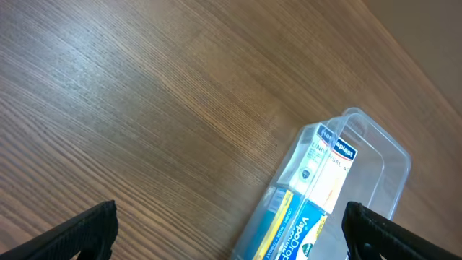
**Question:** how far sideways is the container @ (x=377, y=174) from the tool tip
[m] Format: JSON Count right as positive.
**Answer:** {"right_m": 0.219}

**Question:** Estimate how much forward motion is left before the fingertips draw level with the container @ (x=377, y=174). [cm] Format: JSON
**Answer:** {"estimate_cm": 21.3}

